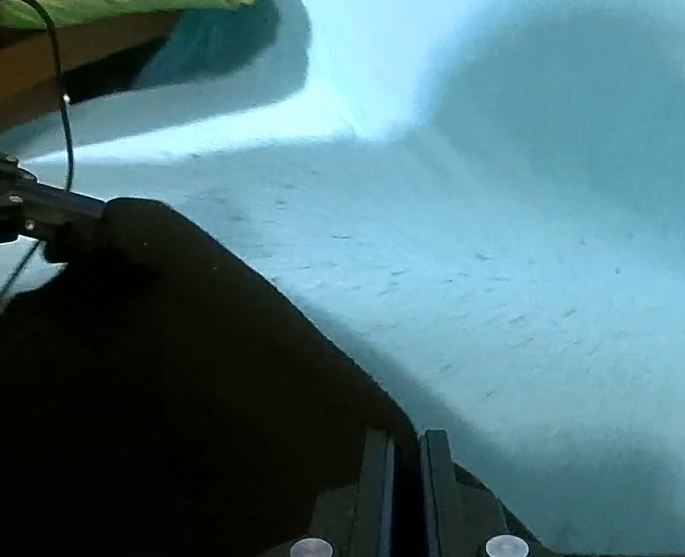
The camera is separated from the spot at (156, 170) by 498 millimetres.
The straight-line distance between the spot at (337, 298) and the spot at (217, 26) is 590 millimetres.
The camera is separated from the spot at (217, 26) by 741 millimetres.
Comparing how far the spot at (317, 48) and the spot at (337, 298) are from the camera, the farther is the spot at (317, 48).
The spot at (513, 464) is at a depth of 243 millimetres.
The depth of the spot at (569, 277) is 356 millimetres.
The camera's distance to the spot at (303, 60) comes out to 663 millimetres.
